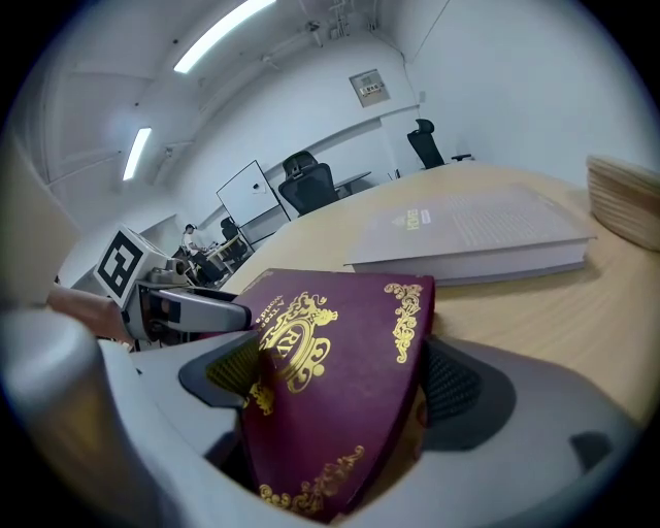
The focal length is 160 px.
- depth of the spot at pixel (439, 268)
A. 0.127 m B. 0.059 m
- A. 0.127 m
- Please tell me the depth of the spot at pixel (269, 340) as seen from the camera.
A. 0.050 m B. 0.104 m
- B. 0.104 m
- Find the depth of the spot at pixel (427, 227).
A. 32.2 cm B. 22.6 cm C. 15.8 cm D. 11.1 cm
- C. 15.8 cm
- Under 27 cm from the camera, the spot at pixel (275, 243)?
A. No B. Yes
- A. No
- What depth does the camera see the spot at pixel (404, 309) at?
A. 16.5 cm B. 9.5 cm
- B. 9.5 cm
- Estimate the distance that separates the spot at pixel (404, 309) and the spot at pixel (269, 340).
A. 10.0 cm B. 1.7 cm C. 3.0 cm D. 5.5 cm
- A. 10.0 cm
